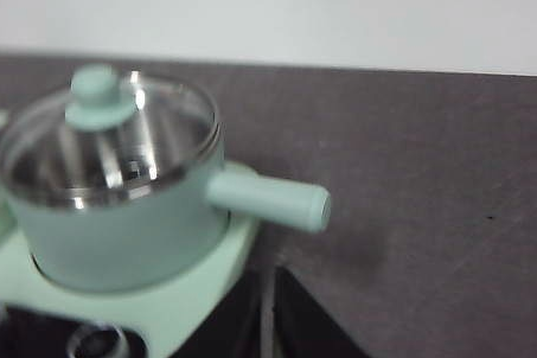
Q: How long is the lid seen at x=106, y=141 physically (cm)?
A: Approximately 14.6 cm
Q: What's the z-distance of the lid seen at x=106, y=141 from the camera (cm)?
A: Approximately 36.6 cm
